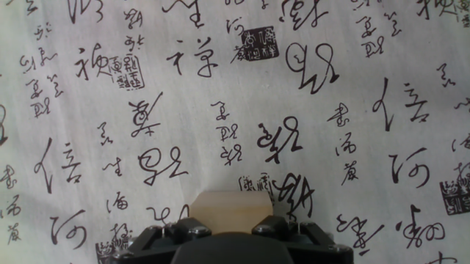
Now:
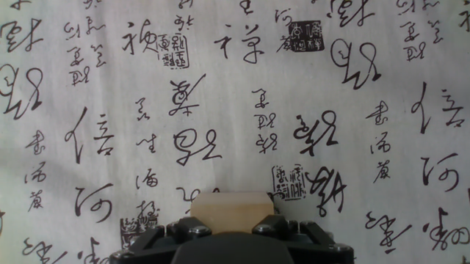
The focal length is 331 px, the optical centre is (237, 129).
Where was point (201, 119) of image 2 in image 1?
[164, 137]
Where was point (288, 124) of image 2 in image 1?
[251, 133]
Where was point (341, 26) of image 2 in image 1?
[294, 29]
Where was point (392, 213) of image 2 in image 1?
[363, 214]
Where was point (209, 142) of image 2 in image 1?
[174, 159]
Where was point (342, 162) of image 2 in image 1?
[308, 167]
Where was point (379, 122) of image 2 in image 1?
[341, 123]
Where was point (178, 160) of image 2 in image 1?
[146, 181]
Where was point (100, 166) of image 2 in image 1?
[71, 193]
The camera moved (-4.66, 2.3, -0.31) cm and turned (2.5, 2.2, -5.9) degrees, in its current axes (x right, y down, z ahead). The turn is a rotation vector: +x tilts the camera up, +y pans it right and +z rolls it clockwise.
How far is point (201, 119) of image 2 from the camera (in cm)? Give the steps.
Match in image 1: (164, 137)
Lens distortion: small
Corrected for the turn = (164, 137) rotated by (-2.5, -2.2, 5.9) degrees = (149, 143)
Parallax in x = 149 - 201 = -52 px
Pixels from centre = 149 - 237 = -88 px
Depth = (focal length * move right - pixels from centre * move ahead) / parallax = (331 * (-4.66) - (-88) * (-0.31)) / (-52) = (-1542.46 - 27.28) / (-52) = -1569.74 / (-52) = 30.2 cm
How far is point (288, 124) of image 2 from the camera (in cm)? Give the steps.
Match in image 1: (251, 133)
Lens distortion: small
Corrected for the turn = (251, 133) rotated by (-2.5, -2.2, 5.9) degrees = (237, 148)
Parallax in x = 237 - 288 = -51 px
Pixels from centre = 237 - 237 = 0 px
Depth = (focal length * move right - pixels from centre * move ahead) / parallax = (331 * (-4.66) - 0 * (-0.31)) / (-51) = (-1542.46 - 0) / (-51) = -1542.46 / (-51) = 30.2 cm
